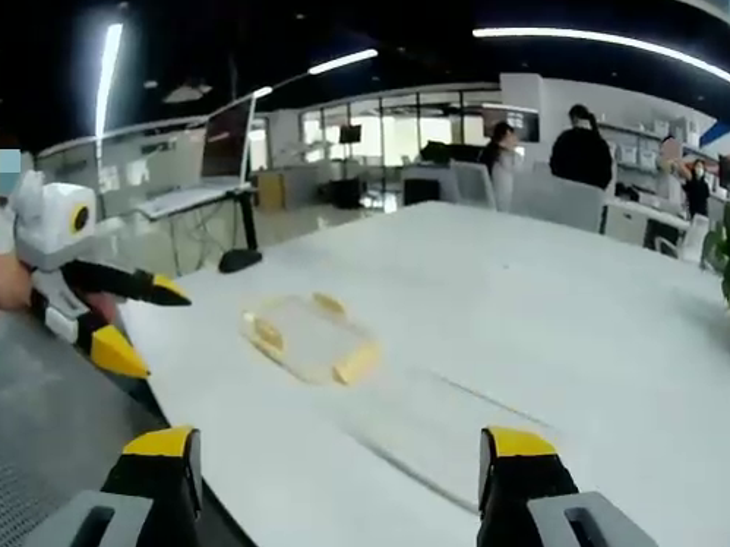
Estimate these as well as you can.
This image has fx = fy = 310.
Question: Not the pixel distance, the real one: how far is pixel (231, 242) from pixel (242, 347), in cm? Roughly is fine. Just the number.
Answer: 78

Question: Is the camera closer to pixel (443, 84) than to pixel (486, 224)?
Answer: No

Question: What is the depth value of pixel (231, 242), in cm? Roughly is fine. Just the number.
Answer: 103

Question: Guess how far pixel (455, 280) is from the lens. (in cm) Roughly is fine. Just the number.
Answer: 53

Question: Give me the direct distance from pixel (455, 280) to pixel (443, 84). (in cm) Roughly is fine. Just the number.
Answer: 556

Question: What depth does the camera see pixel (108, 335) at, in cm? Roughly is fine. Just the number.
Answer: 16

